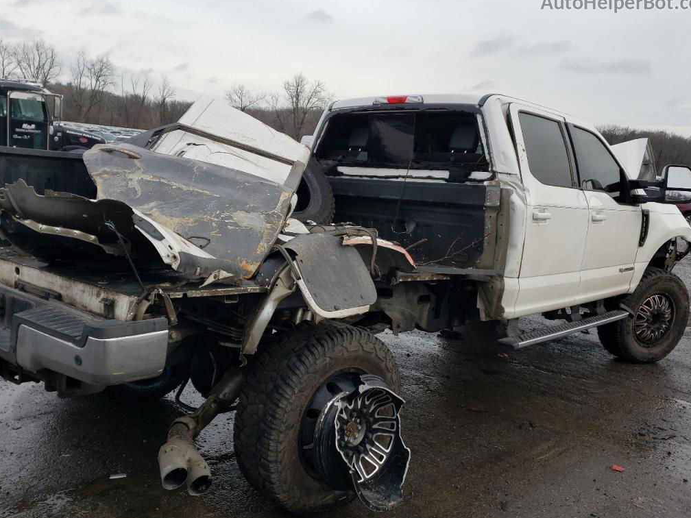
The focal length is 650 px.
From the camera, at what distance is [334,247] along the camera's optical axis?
123 inches

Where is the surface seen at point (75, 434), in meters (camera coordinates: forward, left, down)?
(3.89, 1.65, 1.07)

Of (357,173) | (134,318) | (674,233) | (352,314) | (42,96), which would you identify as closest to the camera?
(134,318)

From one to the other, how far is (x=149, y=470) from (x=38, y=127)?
1353 centimetres

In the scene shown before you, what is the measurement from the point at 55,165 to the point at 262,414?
1.95 metres

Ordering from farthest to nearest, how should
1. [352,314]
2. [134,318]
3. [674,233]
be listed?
[674,233], [352,314], [134,318]

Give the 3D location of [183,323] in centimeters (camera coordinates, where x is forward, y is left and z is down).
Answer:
(301, 76, 30)

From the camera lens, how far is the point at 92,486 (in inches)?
130

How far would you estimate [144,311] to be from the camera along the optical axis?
2601 mm

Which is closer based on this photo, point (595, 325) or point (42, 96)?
point (595, 325)

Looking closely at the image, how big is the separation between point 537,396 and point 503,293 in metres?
1.36

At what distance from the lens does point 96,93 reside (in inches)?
2331

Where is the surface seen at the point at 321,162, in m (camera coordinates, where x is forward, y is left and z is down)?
(5.29, 0.20, -0.78)

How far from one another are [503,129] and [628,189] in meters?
1.85

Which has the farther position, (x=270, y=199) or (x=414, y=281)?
(x=414, y=281)

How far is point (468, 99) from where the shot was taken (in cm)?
443

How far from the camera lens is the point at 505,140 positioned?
430 centimetres

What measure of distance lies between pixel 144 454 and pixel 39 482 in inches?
22.8

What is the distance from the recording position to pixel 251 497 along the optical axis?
3.32 m

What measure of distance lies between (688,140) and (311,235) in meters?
75.2

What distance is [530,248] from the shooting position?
4378 mm

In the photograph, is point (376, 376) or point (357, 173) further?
point (357, 173)

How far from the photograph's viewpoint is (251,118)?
382 centimetres
